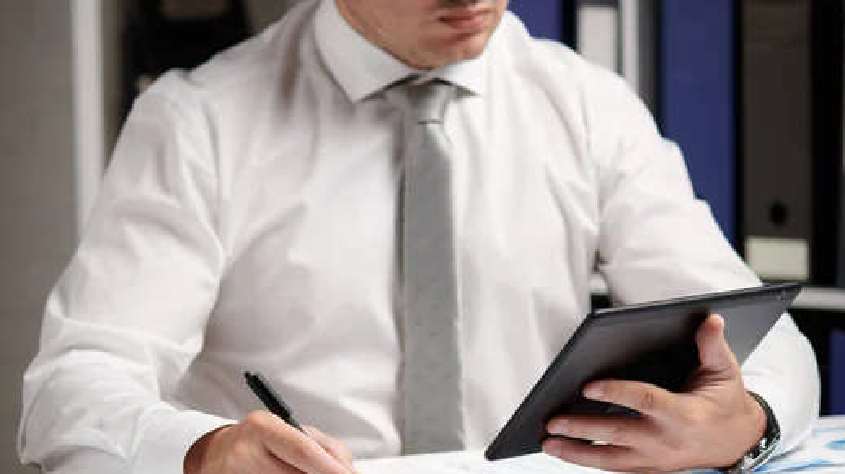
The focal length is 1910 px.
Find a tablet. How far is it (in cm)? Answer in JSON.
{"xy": [638, 354], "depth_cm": 137.0}
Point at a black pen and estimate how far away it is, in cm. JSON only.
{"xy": [281, 411], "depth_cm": 136.7}
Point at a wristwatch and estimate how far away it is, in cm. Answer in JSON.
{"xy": [759, 447], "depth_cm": 146.7}
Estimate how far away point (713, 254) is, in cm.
176.6
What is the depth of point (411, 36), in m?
1.700
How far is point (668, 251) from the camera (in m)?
1.770
